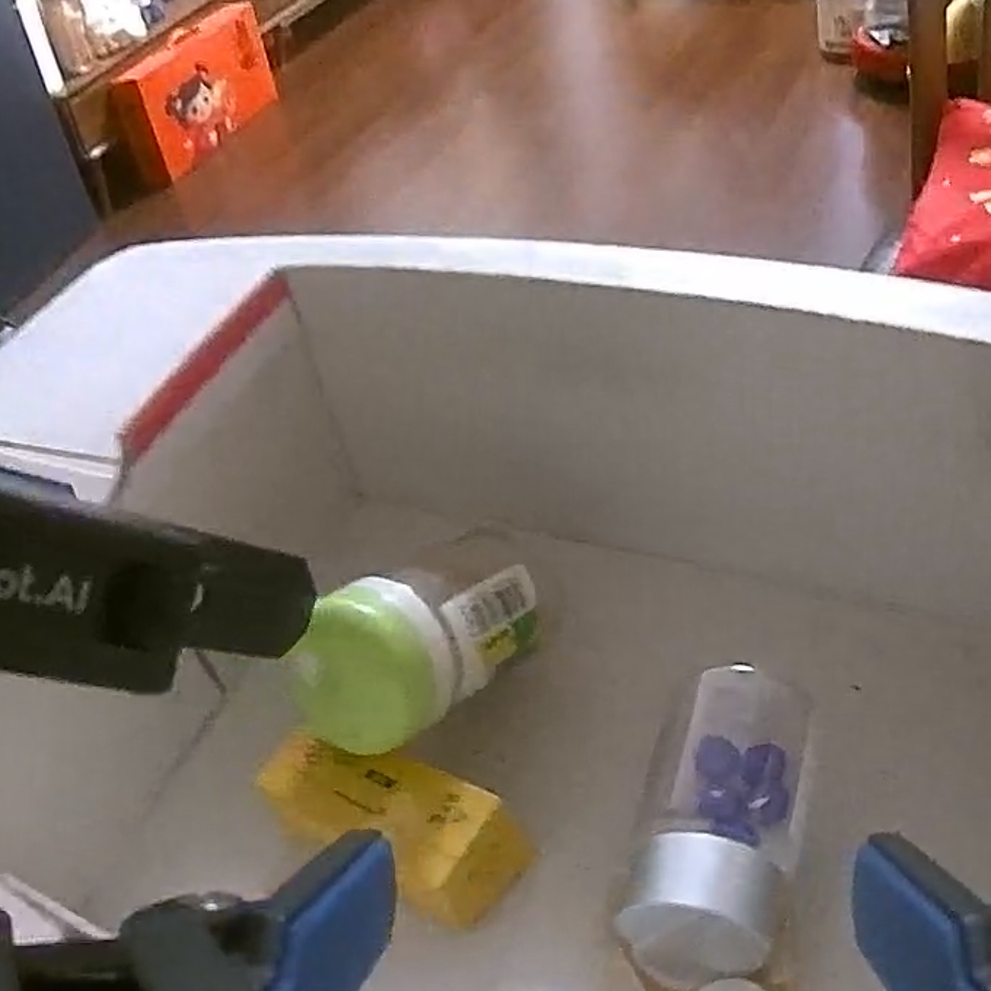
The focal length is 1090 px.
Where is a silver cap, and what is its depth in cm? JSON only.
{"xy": [704, 897], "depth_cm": 24.1}
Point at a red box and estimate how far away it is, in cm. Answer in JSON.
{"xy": [185, 95], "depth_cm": 235.7}
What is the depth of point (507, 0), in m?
3.025
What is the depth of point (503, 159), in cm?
225.8
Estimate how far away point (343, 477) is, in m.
0.405
